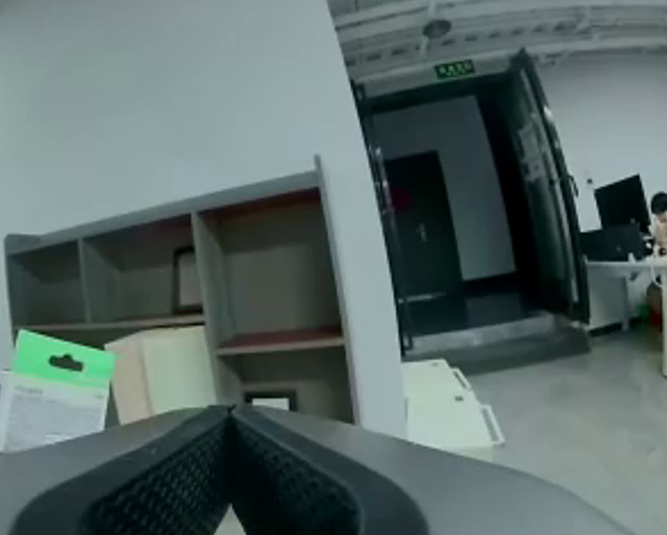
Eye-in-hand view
1. The packet seen at (58,383) is how far from the camera?
0.16 meters
2. How far is it from the packet seen at (58,383) over to the spot at (331,187)?
0.63 meters
3. From the camera, how far is the spot at (422,94)?
3.13 meters
4. Depth check: which is nearer the camera, the spot at (85,331) or the spot at (481,401)?
the spot at (85,331)
5. Tell me how far it is between the spot at (556,190) and the spot at (85,331).
3.30 meters
